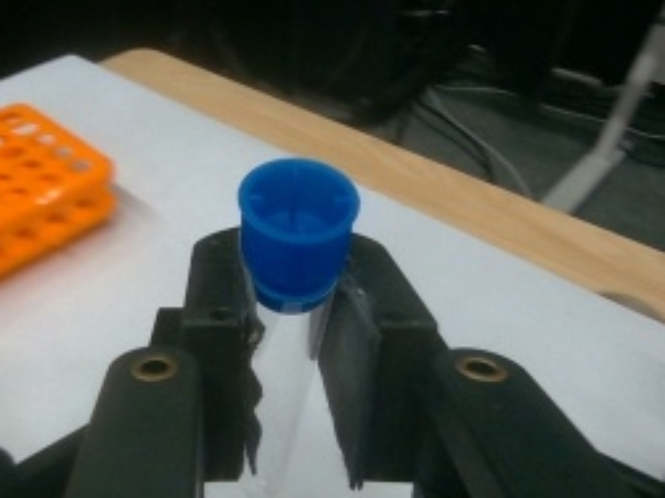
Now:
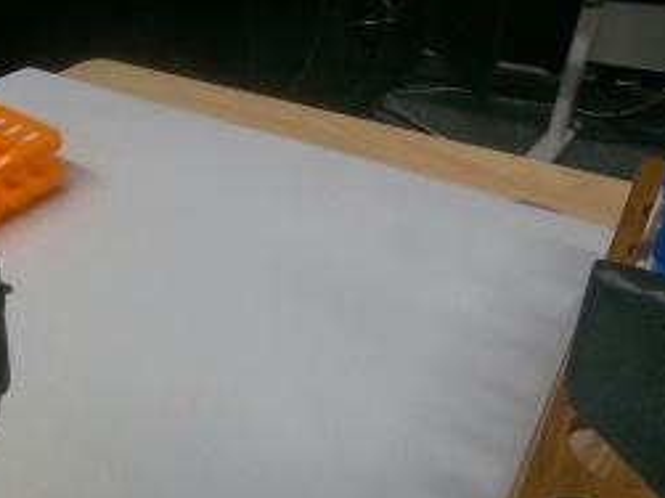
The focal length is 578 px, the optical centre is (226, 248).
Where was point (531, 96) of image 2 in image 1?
[579, 107]
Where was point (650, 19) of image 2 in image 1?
out of view
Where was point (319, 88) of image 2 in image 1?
[361, 79]
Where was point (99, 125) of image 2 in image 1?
[150, 141]
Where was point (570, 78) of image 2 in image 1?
[630, 96]
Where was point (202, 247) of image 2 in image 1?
hidden
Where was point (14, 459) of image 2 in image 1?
out of view
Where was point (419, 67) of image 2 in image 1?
[466, 63]
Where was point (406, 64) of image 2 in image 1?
[453, 59]
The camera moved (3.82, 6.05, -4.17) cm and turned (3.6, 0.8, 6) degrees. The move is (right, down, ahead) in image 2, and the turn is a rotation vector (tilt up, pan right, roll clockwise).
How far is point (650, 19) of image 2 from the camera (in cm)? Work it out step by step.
Match in image 1: out of view, so can't triangulate
Estimated depth ≈ 134.7 cm
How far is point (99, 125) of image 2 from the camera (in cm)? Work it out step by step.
Match in image 1: (150, 141)
Lens distortion: small
Corrected for the turn = (150, 141) rotated by (-3.6, -0.8, -6) degrees = (134, 187)
Shift in y = 187 - 125 = 62 px
Pixels from centre = 187 - 248 = -61 px
Depth = (focal length * move down - pixels from centre * move ahead) / shift = (578 * 6.05 - (-61) * (-4.17)) / 62 = (3496.9 - 254.37) / 62 = 3242.53 / 62 = 52.3 cm
